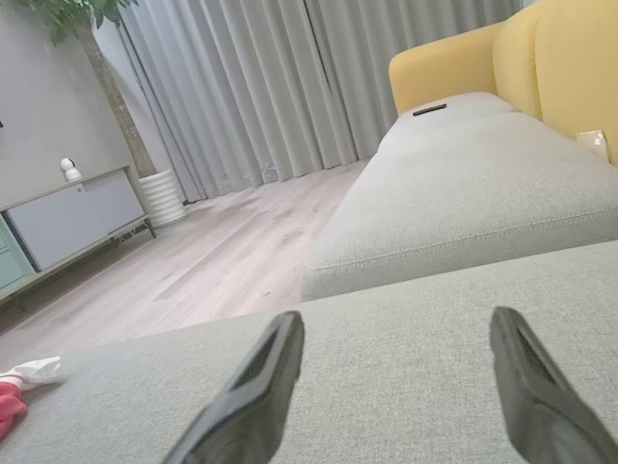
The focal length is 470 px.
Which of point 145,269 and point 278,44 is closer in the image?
point 145,269

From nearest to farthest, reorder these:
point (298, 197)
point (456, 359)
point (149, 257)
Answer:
point (456, 359) < point (149, 257) < point (298, 197)

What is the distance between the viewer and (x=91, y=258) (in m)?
3.304

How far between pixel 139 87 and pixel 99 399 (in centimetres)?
422.3

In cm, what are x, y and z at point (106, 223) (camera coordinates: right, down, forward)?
(-117.0, -4.0, 298.4)

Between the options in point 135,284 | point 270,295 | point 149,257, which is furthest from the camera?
point 149,257

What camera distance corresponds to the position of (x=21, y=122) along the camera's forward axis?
3106 mm

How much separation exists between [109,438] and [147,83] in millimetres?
4282

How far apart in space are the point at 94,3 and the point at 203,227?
1584 millimetres

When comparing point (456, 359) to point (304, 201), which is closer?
point (456, 359)

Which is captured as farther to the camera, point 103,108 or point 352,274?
point 103,108

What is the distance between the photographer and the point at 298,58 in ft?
12.740

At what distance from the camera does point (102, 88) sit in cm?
379.8

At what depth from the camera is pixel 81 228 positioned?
9.175 feet

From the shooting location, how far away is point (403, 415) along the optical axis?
26.1 centimetres

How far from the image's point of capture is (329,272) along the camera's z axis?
71.3 centimetres

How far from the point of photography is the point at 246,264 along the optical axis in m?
2.083

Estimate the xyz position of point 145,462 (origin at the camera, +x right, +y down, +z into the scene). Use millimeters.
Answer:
(-108, 152, 311)

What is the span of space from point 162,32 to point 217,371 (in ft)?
13.721

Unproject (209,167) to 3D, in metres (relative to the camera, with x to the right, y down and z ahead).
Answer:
(-0.843, -0.549, 4.350)

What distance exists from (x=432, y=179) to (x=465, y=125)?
0.661 meters

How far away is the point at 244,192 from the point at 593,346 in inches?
159.09

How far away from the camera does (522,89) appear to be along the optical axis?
1.686 m
